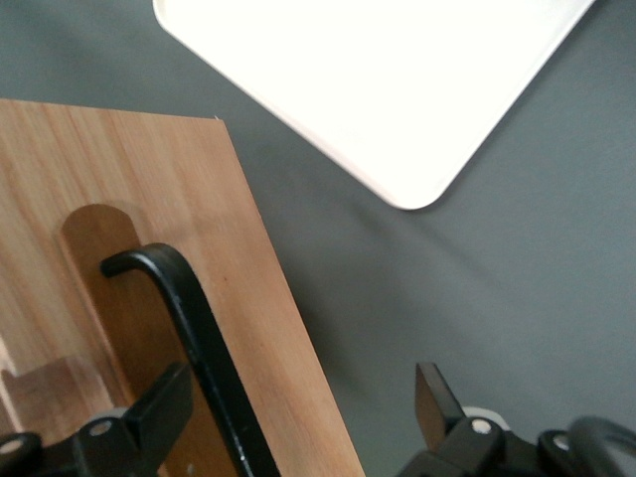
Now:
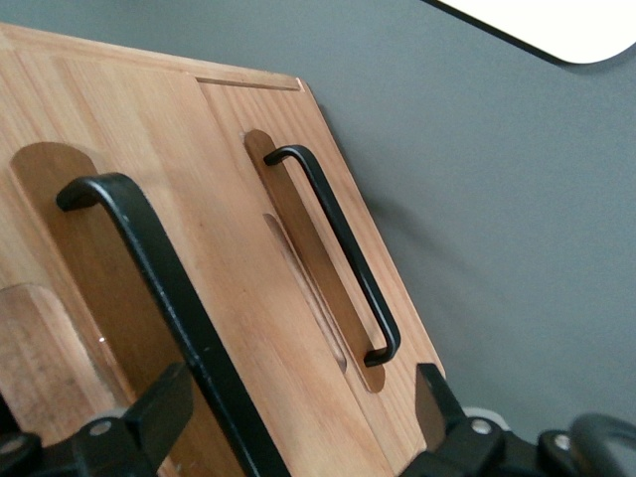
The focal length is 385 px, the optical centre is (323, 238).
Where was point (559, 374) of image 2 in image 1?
[392, 436]
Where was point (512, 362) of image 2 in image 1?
[359, 422]
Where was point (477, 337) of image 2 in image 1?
[335, 399]
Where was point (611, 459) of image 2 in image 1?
on the gripper
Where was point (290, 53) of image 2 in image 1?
hidden
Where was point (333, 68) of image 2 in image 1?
hidden
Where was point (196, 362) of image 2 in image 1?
moved
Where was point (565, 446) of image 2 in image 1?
on the gripper
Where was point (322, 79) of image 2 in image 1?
hidden
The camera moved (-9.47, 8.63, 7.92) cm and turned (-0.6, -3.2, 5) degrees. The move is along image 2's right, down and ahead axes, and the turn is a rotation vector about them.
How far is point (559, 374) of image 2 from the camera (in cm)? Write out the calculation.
Same point in image 1: (392, 436)
Lens distortion: small
With the camera's turn undone = (392, 436) rotated by (0.6, 3.2, -5) degrees = (431, 426)
Shift in x = 431 − 559 = -128 px
Pixels from centre = 431 − 323 = 108 px
Depth = (focal length × move right − pixels from centre × move ahead) / shift = (385 × (-9.47) − 108 × 7.92) / (-128) = (-3645.95 − 855.36) / (-128) = -4501.31 / (-128) = 35.2 cm
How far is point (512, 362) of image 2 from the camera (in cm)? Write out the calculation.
Same point in image 1: (359, 422)
Lens distortion: small
With the camera's turn undone = (359, 422) rotated by (0.6, 3.2, -5) degrees = (396, 414)
Shift in x = 396 − 512 = -116 px
Pixels from centre = 396 − 323 = 73 px
Depth = (focal length × move right − pixels from centre × move ahead) / shift = (385 × (-9.47) − 73 × 7.92) / (-116) = (-3645.95 − 578.16) / (-116) = -4224.11 / (-116) = 36.4 cm
